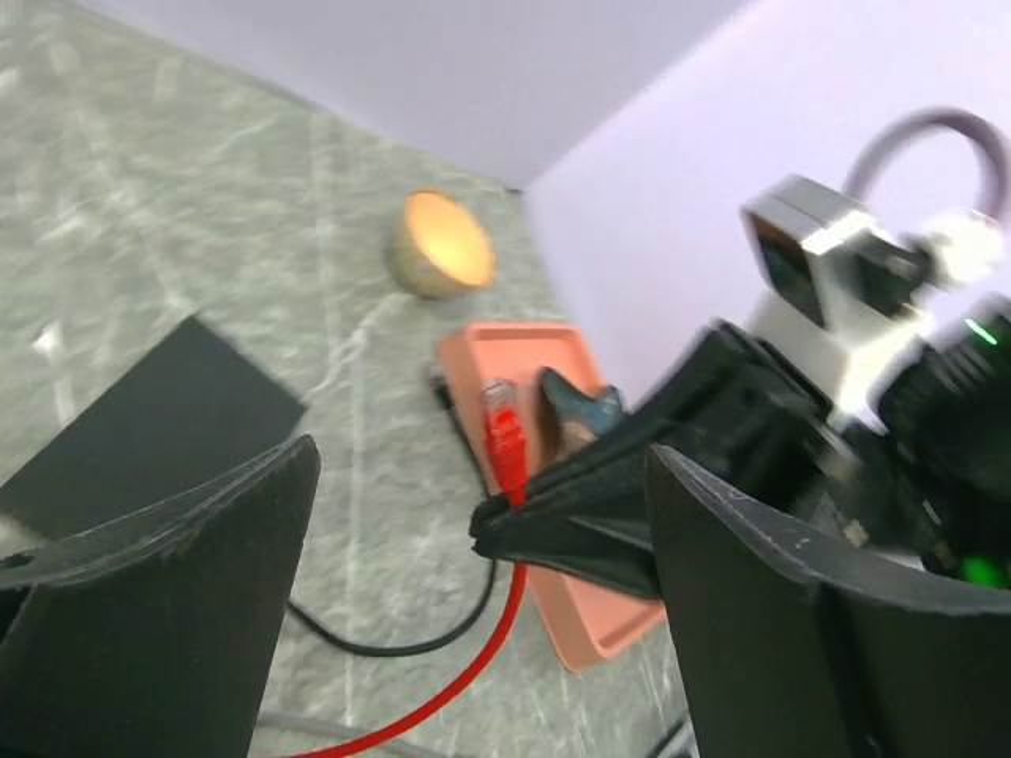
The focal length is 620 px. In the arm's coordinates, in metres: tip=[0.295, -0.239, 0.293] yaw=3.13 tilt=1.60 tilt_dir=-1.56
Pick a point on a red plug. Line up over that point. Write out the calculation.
Red plug: at (503, 430)
Spot straight below the gripper: (80, 681)
Gap right in the picture ~ 0.034 m
Gap up in the picture ~ 0.039 m
Picture right, in the arm's axes = (cos(yaw), sin(yaw)) = (cos(3.13), sin(3.13)) = (-1.000, 0.012)
Picture up, in the arm's axes = (-sin(yaw), cos(yaw)) = (-0.012, -1.000)
Move = gap right * picture right + gap up * picture up = 0.034 * (-1.000, 0.012) + 0.039 * (-0.012, -1.000) = (-0.034, -0.039) m
Target = tip + move = (0.295, -0.239) + (-0.034, -0.039) = (0.261, -0.278) m
Distance to move = sqrt((-0.034)**2 + (-0.039)**2) = 0.052 m
Lined up before the move (within 0.02 m)? 0.052 >= 0.02, so no
